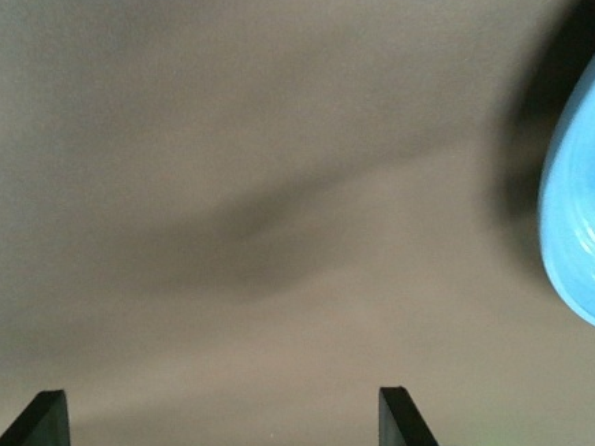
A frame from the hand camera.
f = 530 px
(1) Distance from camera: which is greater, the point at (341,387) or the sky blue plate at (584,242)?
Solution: The point at (341,387)
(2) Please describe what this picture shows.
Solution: The picture shows a greyish-brown surface with soft shadows, part of a glossy light blue rounded object at the right edge, and two dark gripper fingertips at the bottom.
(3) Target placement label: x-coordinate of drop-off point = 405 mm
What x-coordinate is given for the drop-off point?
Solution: 405 mm
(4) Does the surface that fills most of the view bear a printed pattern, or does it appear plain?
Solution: It appears plain, with no printed pattern.
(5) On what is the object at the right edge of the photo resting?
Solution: It appears to be resting on the greyish-brown surface.
